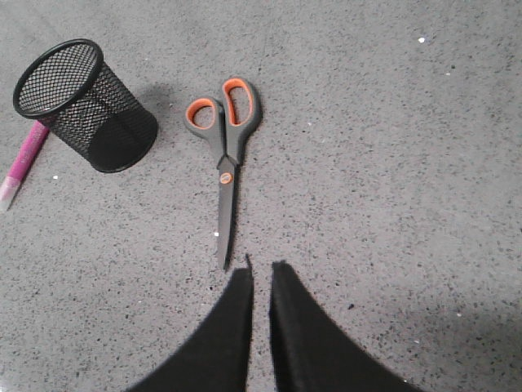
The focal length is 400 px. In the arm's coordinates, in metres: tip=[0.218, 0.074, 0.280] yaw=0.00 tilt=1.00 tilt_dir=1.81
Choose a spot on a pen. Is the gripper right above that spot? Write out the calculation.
Pen: at (33, 142)
Where the gripper would land: (362, 377)
Error right in the picture ≈ -0.325 m
Error up in the picture ≈ 0.268 m
Picture right, in the arm's axes = (cos(yaw), sin(yaw)) = (cos(0.00), sin(0.00)) = (1.000, 0.000)
Picture up, in the arm's axes = (-sin(yaw), cos(yaw)) = (0.000, 1.000)
Move = error right × picture right + error up × picture up = -0.325 × (1.000, 0.000) + 0.268 × (0.000, 1.000) = (-0.325, 0.268) m
Target = tip + move = (0.218, 0.074) + (-0.325, 0.268) = (-0.107, 0.342) m
Distance to move = √((-0.325)² + 0.268²) = 0.421 m
Lined up (within 0.02 m)? 0.421 ≥ 0.02, so no
